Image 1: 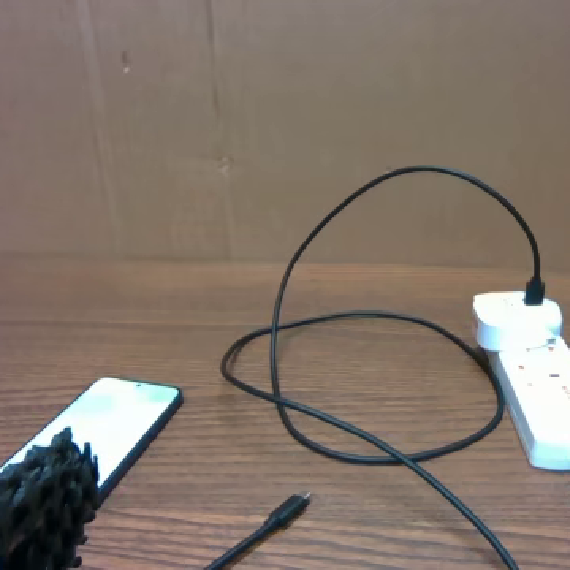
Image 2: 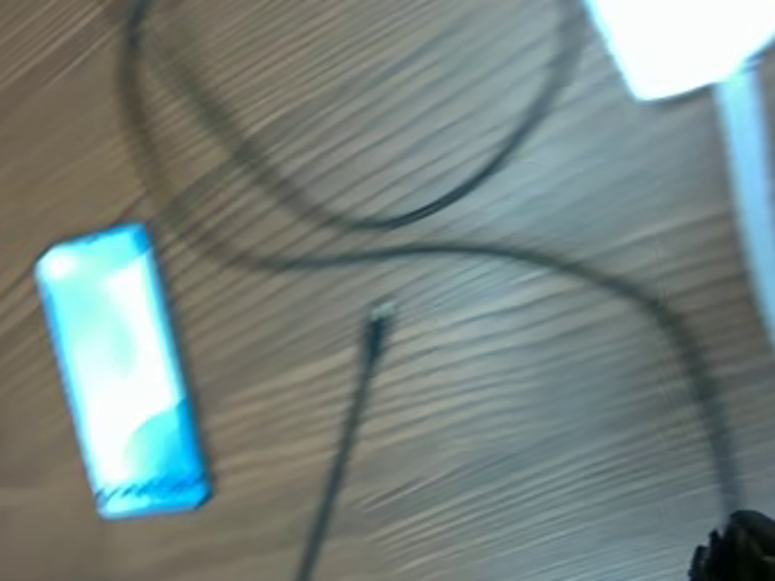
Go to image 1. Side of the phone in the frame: left.
